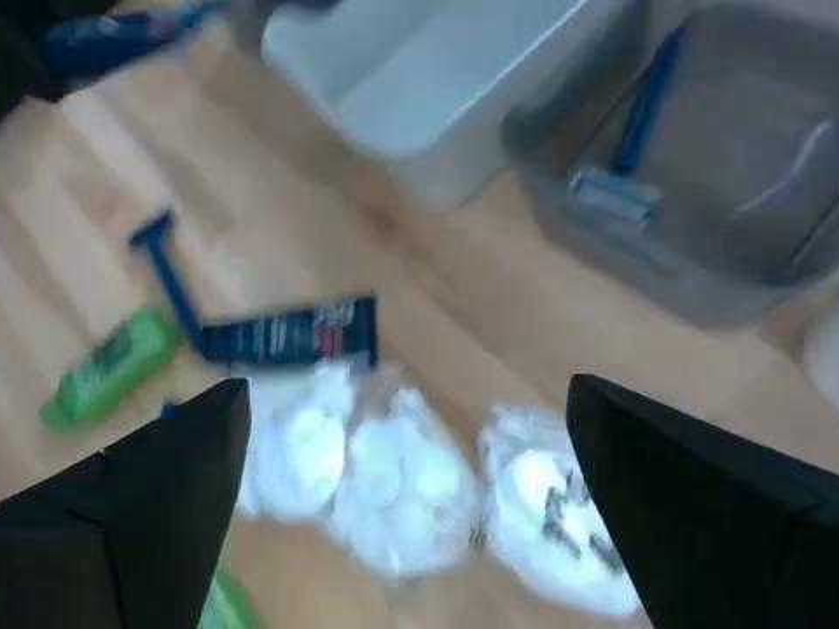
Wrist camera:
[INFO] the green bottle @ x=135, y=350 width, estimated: 3.4 centimetres
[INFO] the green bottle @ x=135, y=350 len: 10.1 centimetres
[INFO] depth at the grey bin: 28.7 centimetres
